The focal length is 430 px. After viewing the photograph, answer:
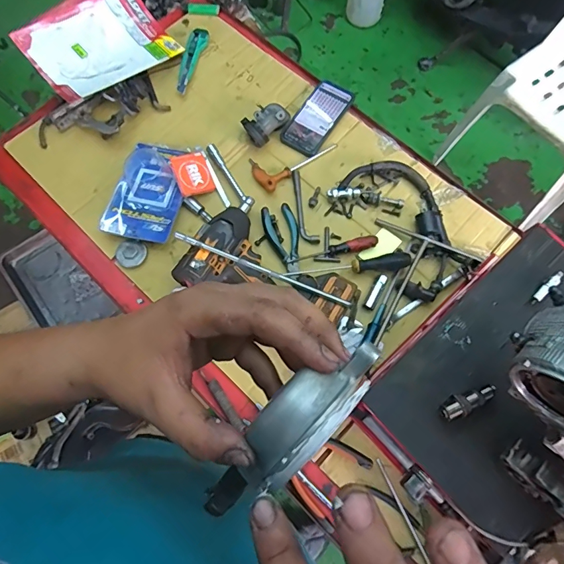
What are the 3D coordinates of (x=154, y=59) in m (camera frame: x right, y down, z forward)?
(-0.268, -0.466, 0.883)

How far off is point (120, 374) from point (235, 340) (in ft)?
0.242

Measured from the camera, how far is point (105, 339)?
0.255 metres

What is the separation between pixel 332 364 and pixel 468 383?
0.405 meters

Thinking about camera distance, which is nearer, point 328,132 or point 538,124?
point 328,132

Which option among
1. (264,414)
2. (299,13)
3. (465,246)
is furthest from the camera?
(299,13)

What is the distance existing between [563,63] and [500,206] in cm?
48.0

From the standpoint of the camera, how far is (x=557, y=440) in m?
0.412

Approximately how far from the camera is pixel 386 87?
1.789 m

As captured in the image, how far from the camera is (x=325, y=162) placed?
827 mm

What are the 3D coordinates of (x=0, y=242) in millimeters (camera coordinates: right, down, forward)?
(-1034, -144, 1546)

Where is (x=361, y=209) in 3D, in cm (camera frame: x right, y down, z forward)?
(14.6, -13.5, 80.1)

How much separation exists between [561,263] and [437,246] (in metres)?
0.193

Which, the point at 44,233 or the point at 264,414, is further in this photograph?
the point at 44,233

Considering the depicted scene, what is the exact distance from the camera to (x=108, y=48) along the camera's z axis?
85.5 cm

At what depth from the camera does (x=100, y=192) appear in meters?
0.816

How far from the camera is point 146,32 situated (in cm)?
90.7

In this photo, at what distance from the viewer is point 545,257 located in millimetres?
605

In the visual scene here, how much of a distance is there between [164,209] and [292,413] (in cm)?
64.5

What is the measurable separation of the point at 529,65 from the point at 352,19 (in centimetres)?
85.0

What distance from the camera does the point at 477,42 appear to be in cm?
170.3

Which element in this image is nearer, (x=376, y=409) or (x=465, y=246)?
(x=376, y=409)

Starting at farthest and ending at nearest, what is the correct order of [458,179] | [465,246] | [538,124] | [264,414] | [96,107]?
[458,179]
[538,124]
[96,107]
[465,246]
[264,414]
